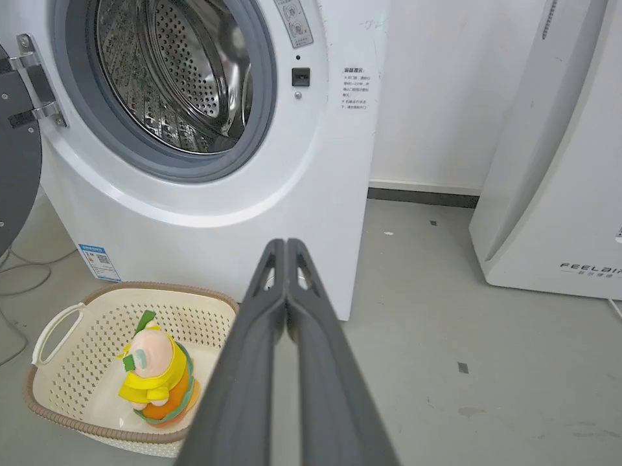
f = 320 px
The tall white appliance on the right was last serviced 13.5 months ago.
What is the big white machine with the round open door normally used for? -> It is normally used for washing clothes.
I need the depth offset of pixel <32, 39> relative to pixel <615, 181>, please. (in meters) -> about -0.134 metres
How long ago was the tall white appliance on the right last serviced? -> 13.5 months ago
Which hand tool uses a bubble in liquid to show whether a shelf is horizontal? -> A spirit level
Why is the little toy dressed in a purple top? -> Its top is yellow, not purple.
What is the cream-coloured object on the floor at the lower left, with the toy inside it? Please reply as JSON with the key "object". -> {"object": "basket"}
